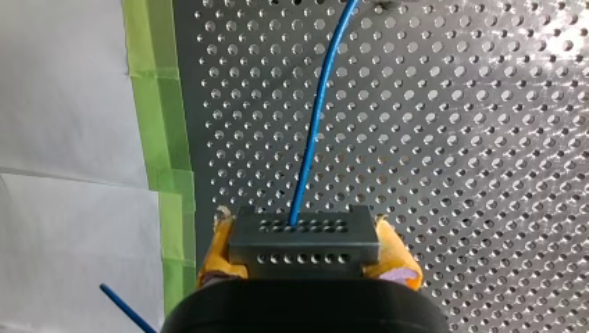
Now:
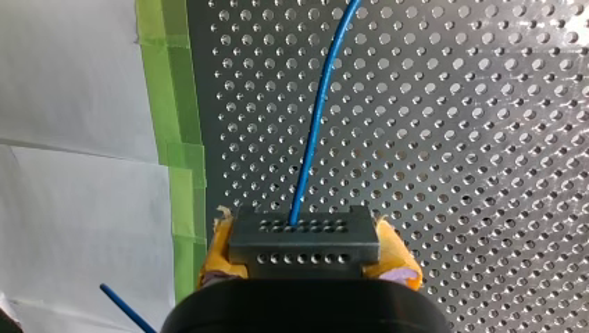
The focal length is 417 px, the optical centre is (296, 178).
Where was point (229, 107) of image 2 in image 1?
[218, 135]
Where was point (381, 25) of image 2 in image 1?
[360, 59]
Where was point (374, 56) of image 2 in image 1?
[354, 88]
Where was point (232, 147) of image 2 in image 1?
[221, 173]
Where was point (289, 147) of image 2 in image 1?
[276, 172]
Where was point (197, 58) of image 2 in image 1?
[186, 89]
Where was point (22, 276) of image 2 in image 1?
[10, 301]
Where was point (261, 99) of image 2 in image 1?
[249, 127]
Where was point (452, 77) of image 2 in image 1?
[427, 107]
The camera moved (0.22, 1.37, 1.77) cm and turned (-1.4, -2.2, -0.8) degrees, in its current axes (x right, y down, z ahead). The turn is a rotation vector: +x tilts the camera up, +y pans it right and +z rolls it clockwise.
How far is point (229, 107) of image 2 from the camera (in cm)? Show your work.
Match in image 1: (218, 135)
Lens distortion: small
With the camera's turn undone = (218, 135) rotated by (1.4, 2.2, 0.8) degrees = (235, 124)
Disparity in y = 124 − 107 = 17 px
Pixels from centre = 124 − 178 = -54 px
Depth = (focal length × move down − pixels from centre × move ahead) ÷ disparity = (417 × 1.37 − (-54) × 1.77) ÷ 17 = (571.29 − (-95.58)) ÷ 17 = 666.87 ÷ 17 = 39.2 cm
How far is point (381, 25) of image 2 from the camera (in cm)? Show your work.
Match in image 1: (360, 59)
Lens distortion: small
With the camera's turn undone = (360, 59) rotated by (1.4, 2.2, 0.8) degrees = (379, 48)
Disparity in y = 48 − 25 = 23 px
Pixels from centre = 48 − 178 = -130 px
Depth = (focal length × move down − pixels from centre × move ahead) ÷ disparity = (417 × 1.37 − (-130) × 1.77) ÷ 23 = (571.29 − (-230.1)) ÷ 23 = 801.39 ÷ 23 = 34.8 cm
